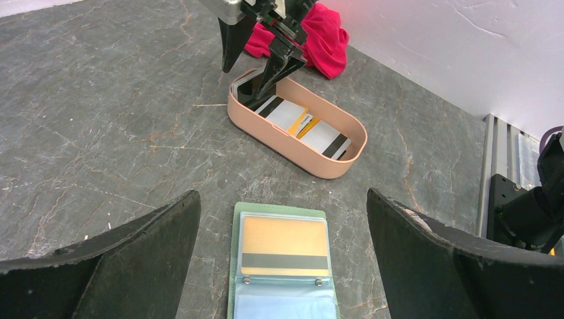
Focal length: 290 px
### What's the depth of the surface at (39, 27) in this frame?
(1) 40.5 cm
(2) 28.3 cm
1

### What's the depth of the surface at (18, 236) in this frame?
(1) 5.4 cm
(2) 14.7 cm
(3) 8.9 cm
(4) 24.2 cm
4

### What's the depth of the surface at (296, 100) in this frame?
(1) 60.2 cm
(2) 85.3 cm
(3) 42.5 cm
3

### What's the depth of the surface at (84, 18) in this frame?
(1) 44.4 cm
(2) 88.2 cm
1

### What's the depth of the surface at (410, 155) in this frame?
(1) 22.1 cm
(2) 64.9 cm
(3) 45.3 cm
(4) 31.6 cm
3

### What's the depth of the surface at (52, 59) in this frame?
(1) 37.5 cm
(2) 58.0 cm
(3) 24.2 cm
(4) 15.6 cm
1

